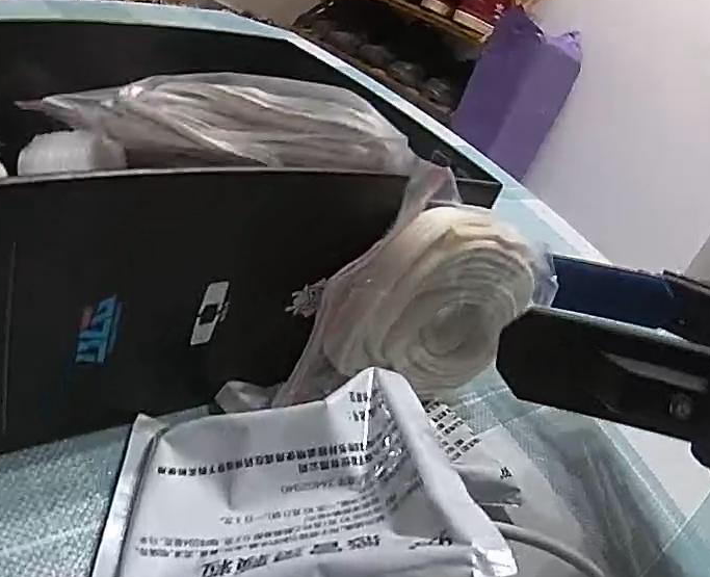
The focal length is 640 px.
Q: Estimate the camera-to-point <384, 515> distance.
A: Depth: 4.4 in.
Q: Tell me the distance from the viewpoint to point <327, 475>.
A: The camera is 4.9 in from point <327, 475>.
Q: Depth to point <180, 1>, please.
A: It's roughly 98.1 in from the lens.
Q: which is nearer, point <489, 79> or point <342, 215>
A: point <342, 215>
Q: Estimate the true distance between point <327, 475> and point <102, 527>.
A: Around 2.1 in, point to point.
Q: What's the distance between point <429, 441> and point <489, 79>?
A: Just about 56.4 in.
